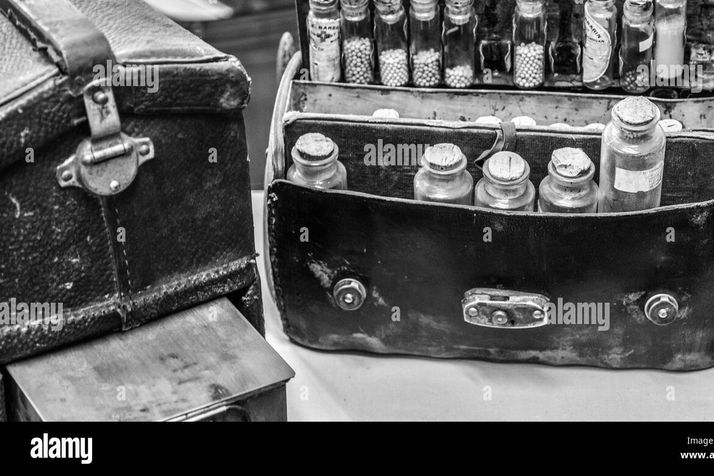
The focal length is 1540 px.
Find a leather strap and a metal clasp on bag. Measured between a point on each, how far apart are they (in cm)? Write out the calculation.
Leather strap: pixel (500, 143), depth: about 87.6 cm
Metal clasp on bag: pixel (104, 148), depth: about 73.5 cm
Difference in the image plane: about 19.8 cm
Depth difference = 87.6 - 73.5 = 14.1 cm
Straight-line distance = sqrt(difference in the image plane^2 + depth difference^2) = sqrt(19.8^2 + 14.1^2) = 24.3 cm
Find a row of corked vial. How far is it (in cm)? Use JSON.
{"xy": [455, 33], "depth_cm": 97.1}
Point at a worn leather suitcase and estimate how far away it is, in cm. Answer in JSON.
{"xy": [523, 252], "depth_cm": 85.5}
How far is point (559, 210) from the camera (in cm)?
86.9
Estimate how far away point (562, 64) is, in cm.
97.9
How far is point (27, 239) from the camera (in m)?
0.737
